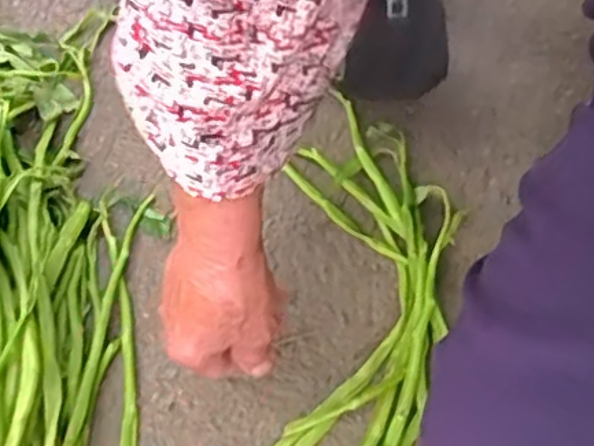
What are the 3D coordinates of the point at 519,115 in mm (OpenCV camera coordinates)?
(184, -88, 657)

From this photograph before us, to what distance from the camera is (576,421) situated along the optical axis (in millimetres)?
198

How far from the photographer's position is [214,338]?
0.436 m

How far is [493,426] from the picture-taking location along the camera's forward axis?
228mm

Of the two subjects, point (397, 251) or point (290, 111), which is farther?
point (397, 251)

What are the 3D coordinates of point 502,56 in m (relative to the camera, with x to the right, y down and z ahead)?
(0.177, -0.142, 0.682)

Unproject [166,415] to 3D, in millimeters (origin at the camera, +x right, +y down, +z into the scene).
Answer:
(-89, 131, 528)

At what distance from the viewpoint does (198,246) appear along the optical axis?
411 millimetres

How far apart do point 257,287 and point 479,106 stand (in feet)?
1.057

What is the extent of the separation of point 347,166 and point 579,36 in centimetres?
24.7

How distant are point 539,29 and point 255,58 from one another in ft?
1.434

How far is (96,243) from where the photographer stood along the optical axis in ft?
1.876

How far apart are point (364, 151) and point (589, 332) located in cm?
43.8

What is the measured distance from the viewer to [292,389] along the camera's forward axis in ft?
1.781

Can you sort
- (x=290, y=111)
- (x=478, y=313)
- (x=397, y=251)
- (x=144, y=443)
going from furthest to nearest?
(x=397, y=251), (x=144, y=443), (x=290, y=111), (x=478, y=313)

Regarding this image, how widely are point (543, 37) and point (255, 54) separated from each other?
434 millimetres

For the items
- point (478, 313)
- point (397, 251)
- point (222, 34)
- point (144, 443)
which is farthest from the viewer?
point (397, 251)

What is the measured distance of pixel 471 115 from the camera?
65.6 cm

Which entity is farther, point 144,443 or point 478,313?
point 144,443

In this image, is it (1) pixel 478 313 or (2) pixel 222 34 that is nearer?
(1) pixel 478 313

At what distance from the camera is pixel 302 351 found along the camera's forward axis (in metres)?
0.556

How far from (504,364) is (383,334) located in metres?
0.351

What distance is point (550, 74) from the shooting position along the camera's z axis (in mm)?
672
